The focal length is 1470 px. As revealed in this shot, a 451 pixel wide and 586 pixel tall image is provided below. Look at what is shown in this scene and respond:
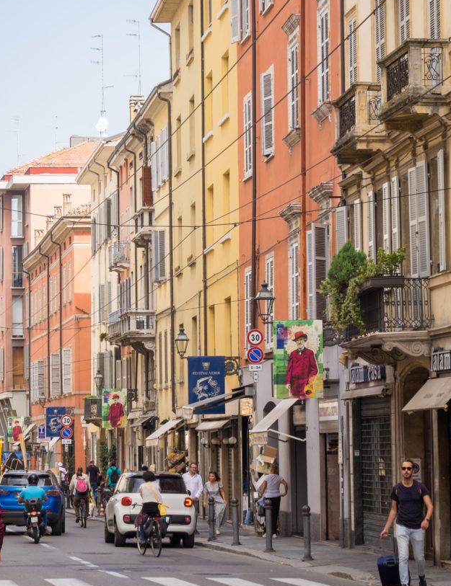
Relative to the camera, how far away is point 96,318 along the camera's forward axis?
70.7 meters

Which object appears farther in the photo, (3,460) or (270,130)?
(3,460)

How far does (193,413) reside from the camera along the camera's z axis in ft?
127

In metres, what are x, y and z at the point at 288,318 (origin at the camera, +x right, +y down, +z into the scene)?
(1.42, 0.59, 33.43)

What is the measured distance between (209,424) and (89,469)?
36.3 feet

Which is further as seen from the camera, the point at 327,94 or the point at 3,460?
the point at 3,460

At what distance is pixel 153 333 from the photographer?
5429 cm

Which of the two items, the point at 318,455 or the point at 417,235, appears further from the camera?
the point at 318,455

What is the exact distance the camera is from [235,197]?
40.3 metres

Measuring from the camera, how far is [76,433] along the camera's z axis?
74620 millimetres

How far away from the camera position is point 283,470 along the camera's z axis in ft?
112

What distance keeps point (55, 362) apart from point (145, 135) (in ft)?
83.5

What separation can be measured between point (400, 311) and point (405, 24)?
490 cm

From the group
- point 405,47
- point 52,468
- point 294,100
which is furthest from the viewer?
point 52,468

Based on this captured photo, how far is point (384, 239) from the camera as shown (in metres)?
25.7

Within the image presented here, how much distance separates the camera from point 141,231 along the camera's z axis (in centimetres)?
5453

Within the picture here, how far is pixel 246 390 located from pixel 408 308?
49.9 ft

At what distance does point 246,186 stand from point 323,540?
11.5 meters

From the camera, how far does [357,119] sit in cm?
2521

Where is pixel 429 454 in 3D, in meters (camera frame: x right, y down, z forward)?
(3.39, 2.69, 24.55)

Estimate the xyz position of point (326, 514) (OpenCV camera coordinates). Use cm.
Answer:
(207, 454, 3026)

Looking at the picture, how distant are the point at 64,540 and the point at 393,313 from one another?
45.2ft

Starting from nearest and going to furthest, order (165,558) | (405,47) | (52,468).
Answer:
(405,47)
(165,558)
(52,468)
